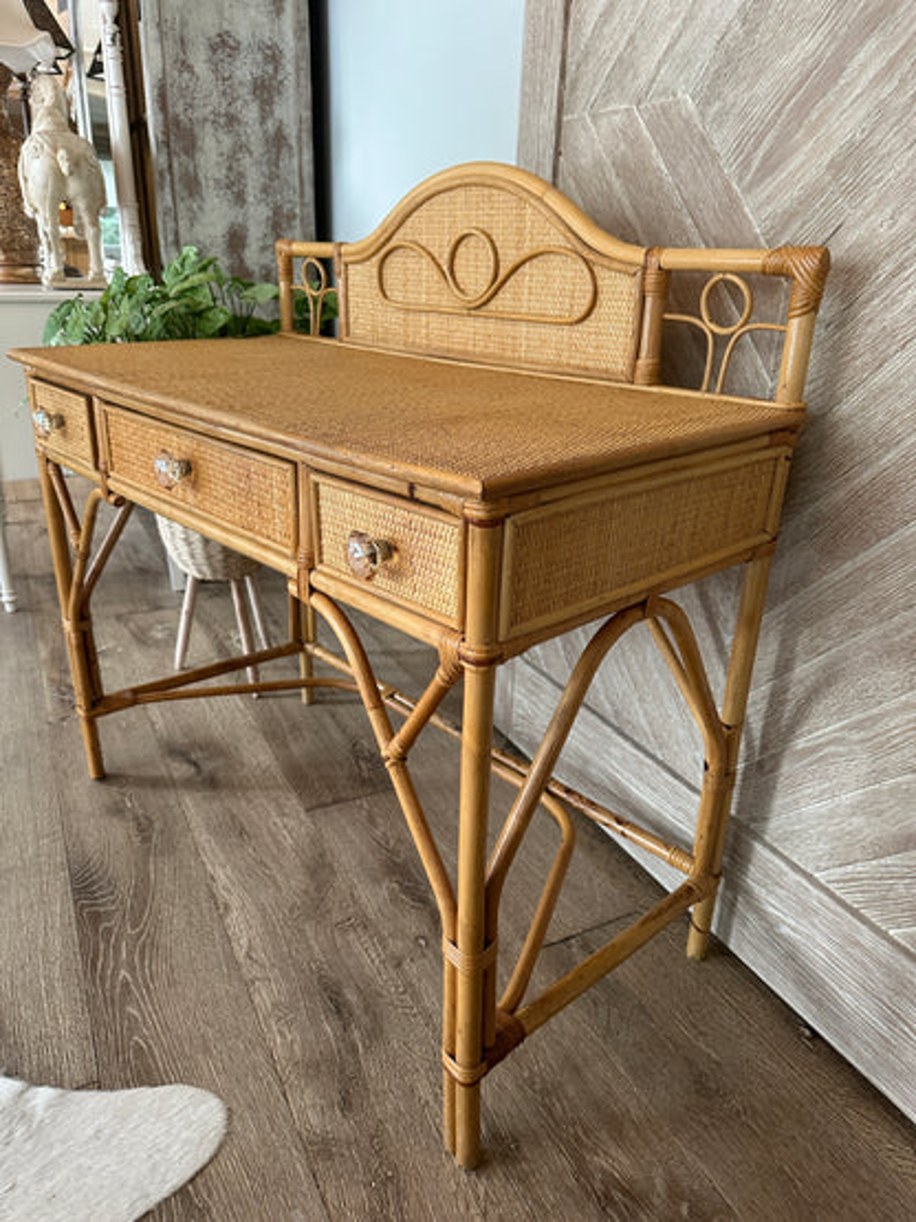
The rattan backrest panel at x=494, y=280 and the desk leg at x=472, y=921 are 1.02 metres apart.
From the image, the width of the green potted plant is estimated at 0.64 metres.
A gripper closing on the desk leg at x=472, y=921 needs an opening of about 0.03 metres.
